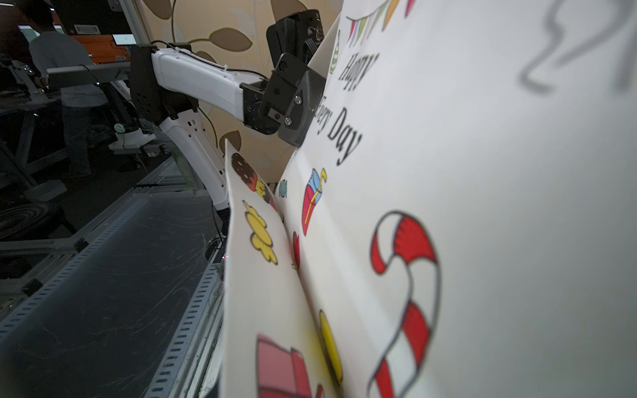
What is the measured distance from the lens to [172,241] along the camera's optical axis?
0.64 m

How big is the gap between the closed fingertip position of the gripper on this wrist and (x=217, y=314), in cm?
45.7

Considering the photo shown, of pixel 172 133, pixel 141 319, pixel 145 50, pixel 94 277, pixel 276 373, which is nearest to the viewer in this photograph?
pixel 276 373

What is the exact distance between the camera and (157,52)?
32.8cm

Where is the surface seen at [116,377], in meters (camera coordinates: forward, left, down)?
(0.377, 0.351, 0.289)

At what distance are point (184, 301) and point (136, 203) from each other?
1.737 feet

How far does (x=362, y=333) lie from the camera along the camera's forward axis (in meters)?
0.08

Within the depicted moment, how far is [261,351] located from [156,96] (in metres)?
0.44

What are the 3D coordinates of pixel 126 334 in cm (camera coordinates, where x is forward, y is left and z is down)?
(43.5, 38.7, 25.4)

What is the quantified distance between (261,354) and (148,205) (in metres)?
0.95

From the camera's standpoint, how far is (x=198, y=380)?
1.202ft

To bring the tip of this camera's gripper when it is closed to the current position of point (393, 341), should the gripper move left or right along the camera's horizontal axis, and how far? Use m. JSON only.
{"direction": "right", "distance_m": 0.023}

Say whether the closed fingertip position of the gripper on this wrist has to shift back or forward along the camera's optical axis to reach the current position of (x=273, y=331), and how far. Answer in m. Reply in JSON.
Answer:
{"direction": "back", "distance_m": 0.017}

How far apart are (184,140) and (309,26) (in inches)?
12.35

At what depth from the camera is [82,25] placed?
656 mm

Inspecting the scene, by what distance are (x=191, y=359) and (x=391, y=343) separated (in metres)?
0.46

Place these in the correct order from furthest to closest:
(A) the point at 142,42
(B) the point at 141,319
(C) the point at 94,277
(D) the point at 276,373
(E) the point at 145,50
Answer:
(A) the point at 142,42, (C) the point at 94,277, (B) the point at 141,319, (E) the point at 145,50, (D) the point at 276,373

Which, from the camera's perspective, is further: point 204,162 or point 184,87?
point 204,162

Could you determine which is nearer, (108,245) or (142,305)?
(142,305)

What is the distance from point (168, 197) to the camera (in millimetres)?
824

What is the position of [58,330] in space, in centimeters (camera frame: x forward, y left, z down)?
(44.8, 53.3, 25.4)

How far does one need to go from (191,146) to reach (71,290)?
0.46 meters

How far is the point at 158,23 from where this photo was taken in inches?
24.34

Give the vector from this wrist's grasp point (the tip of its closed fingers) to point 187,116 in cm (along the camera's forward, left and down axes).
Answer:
(32.2, 25.7, -18.7)

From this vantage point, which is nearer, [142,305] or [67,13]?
[142,305]

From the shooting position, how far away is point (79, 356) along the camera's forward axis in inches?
16.06

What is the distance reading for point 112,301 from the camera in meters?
0.49
